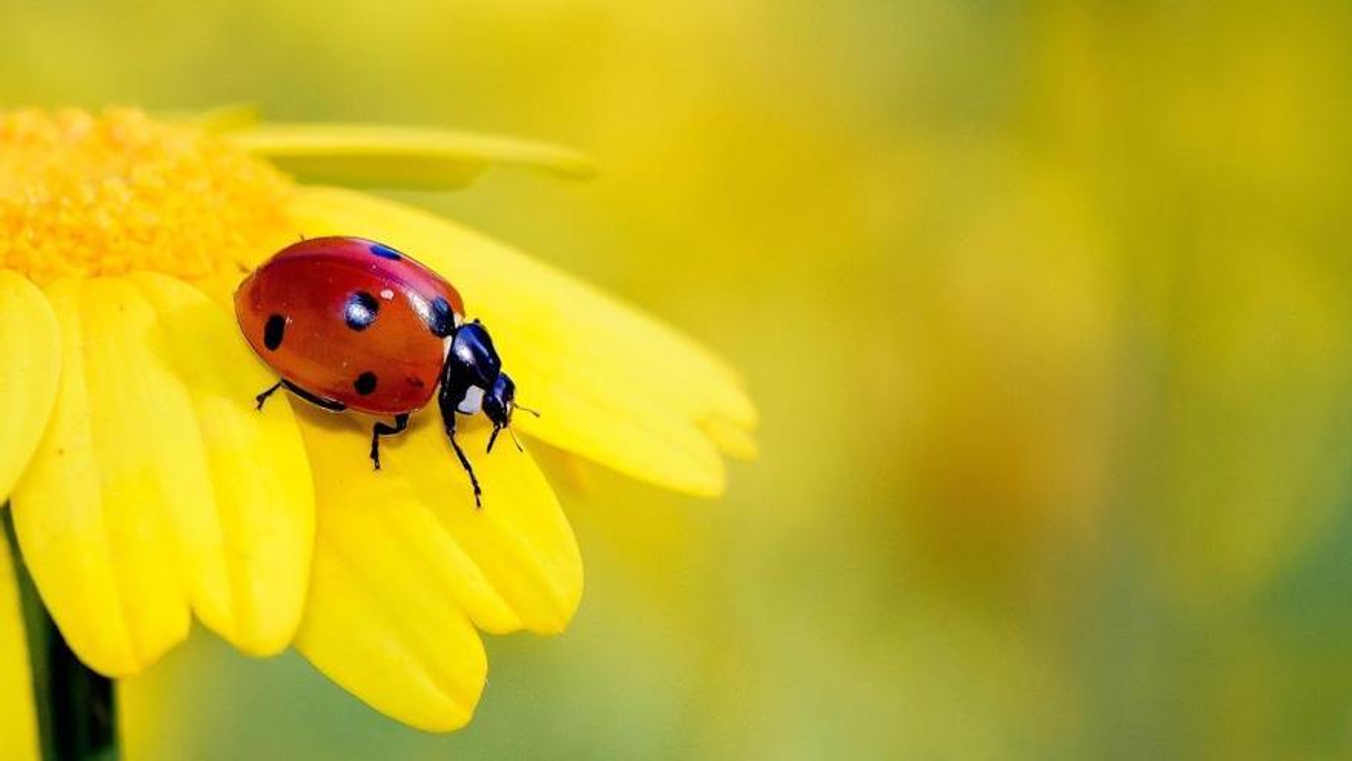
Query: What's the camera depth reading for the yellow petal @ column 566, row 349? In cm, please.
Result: Approx. 5.3 cm.
